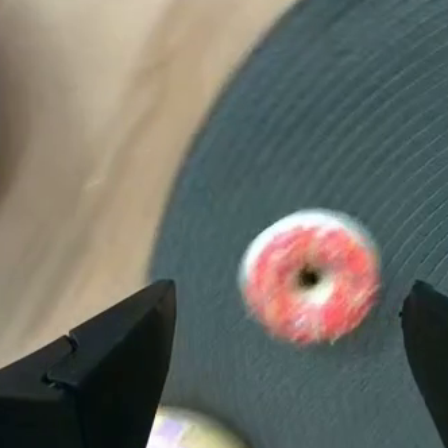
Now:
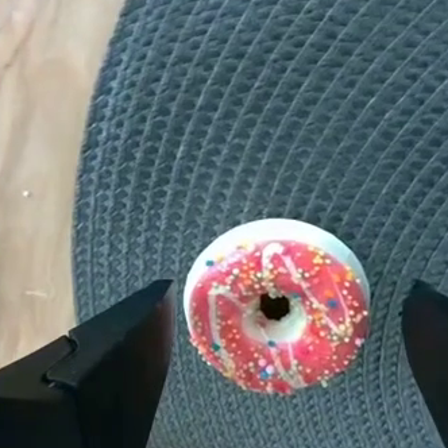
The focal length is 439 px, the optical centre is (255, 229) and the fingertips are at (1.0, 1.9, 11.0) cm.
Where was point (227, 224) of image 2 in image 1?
[286, 211]
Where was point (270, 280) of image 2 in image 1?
[312, 255]
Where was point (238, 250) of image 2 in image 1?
[294, 229]
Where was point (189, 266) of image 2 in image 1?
[254, 237]
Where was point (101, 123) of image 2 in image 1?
[208, 131]
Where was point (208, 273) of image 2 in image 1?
[270, 242]
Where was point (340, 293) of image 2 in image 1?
[361, 272]
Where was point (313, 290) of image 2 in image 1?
[342, 267]
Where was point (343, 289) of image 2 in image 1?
[363, 269]
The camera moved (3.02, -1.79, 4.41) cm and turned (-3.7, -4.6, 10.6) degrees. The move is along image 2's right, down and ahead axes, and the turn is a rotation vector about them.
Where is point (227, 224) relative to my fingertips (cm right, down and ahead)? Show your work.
Match in image 1: (286, 211)
Lens distortion: small
Corrected for the turn = (286, 211) rotated by (3.7, 4.6, -10.6) degrees = (315, 174)
Disparity in x = 315 - 227 = 88 px
Pixels from centre = 315 - 255 = 60 px
Depth = (focal length * move right - pixels from centre * move ahead) / disparity = (439 * 3.02 - 60 * 4.41) / 88 = (1325.78 - 264.6) / 88 = 1061.18 / 88 = 12.1 cm
Right of the camera = (x - centre x) * depth / focal length = (227 - 255) * 12.1 / 439 = -0.8 cm
Down from the camera = (y - centre y) * depth / focal length = (224 - 229) * 12.1 / 439 = -0.1 cm
Offset = (right, down, depth) - fingertips = (-0.8, -0.1, 12.1) - (1.0, 1.9, 11.0) = (-1.8, -2.0, 1.1) cm
Would closing now pinch that exact spot? no
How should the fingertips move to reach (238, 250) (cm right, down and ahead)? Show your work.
Match in image 1: (294, 229)
Lens distortion: small
Corrected for the turn = (294, 229) rotated by (3.7, 4.6, -10.6) degrees = (327, 190)
Disparity in x = 327 - 238 = 89 px
Pixels from centre = 327 - 255 = 72 px
Depth = (focal length * move right - pixels from centre * move ahead) / disparity = (439 * 3.02 - 72 * 4.41) / 89 = (1325.78 - 317.52) / 89 = 1008.26 / 89 = 11.3 cm
Right of the camera = (x - centre x) * depth / focal length = (238 - 255) * 11.3 / 439 = -0.4 cm
Down from the camera = (y - centre y) * depth / focal length = (250 - 229) * 11.3 / 439 = 0.5 cm
Offset = (right, down, depth) - fingertips = (-0.4, 0.5, 11.3) - (1.0, 1.9, 11.0) = (-1.4, -1.4, 0.3) cm
Would closing now pinch that exact spot? maybe
